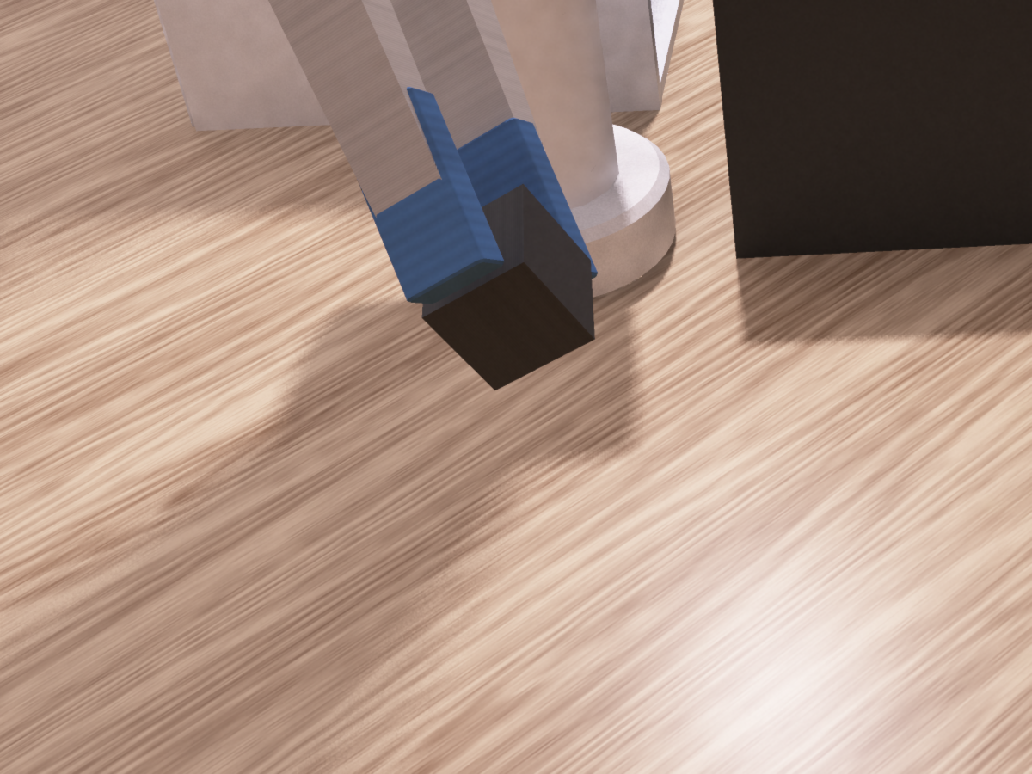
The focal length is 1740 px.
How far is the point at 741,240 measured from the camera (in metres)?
0.731

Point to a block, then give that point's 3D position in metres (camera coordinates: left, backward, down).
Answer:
(520, 296), at (-0.001, -0.310, -0.016)

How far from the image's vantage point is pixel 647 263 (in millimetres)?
730

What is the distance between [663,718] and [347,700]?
10.5 cm

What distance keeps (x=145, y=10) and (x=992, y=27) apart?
55.4 centimetres

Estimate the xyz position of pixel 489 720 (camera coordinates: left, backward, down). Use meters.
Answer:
(0.008, -0.556, 0.106)

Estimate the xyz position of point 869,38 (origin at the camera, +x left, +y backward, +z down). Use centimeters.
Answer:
(-13.5, -66.5, -13.3)

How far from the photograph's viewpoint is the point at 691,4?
36.55 inches

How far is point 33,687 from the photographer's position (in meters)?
0.600

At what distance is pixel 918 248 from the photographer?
722 mm

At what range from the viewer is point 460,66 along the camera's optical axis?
34.8cm

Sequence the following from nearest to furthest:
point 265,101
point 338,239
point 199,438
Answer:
1. point 199,438
2. point 338,239
3. point 265,101

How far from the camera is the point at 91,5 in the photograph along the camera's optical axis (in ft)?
3.442

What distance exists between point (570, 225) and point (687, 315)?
0.374 metres

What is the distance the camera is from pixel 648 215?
719mm

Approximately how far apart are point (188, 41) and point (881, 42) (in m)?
0.367

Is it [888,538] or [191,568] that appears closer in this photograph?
[888,538]

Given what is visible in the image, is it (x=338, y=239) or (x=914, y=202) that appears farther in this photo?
(x=338, y=239)
